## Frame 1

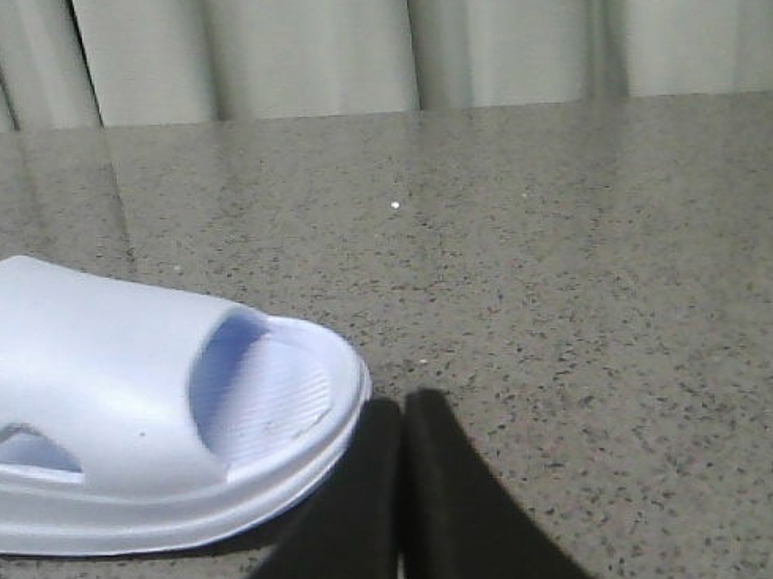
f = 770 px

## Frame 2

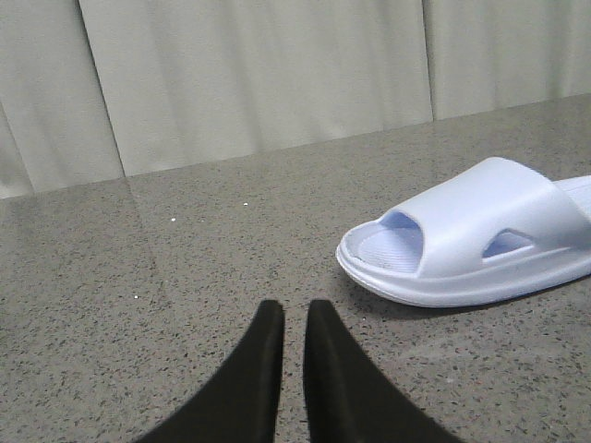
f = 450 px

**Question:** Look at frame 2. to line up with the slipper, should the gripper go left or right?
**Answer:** right

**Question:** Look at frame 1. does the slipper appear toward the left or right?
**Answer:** left

